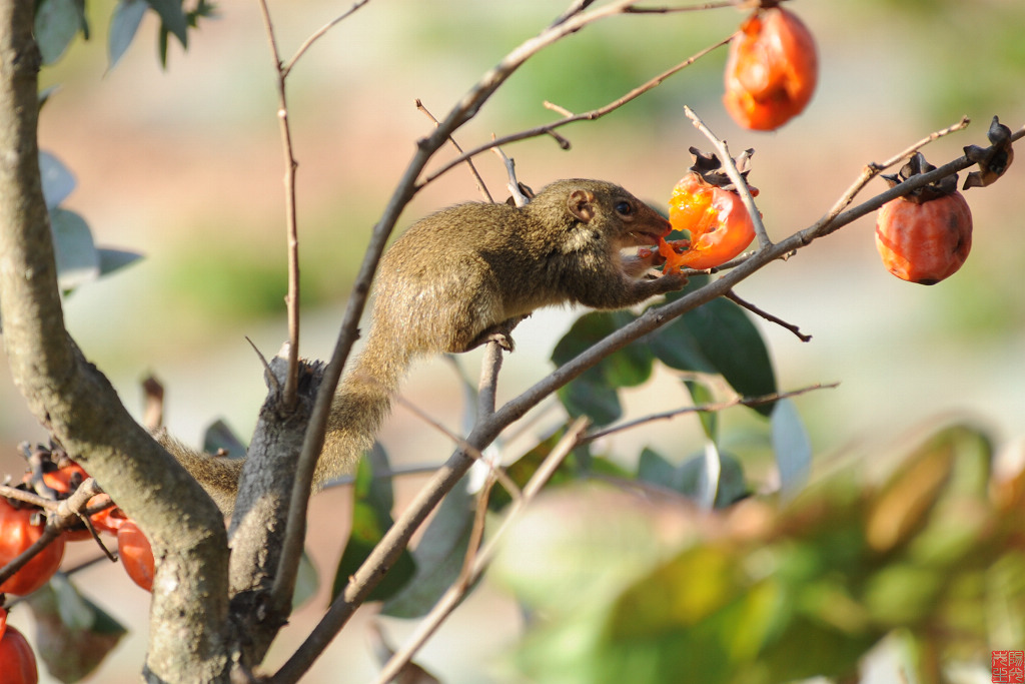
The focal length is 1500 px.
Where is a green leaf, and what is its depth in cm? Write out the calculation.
Position in the image: (372, 528)
Endpoints: (372, 600), (374, 446)
Apparent span = √((374 − 372)² + (600 − 446)²) = 154 px
True span ≈ 8.5 cm
Distance from the camera = focal length × true span / apparent span = 1500 × 8.5 / 154 = 82.8 cm
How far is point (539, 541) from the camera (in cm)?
50.6
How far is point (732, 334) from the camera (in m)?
0.888
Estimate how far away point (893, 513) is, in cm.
49.0
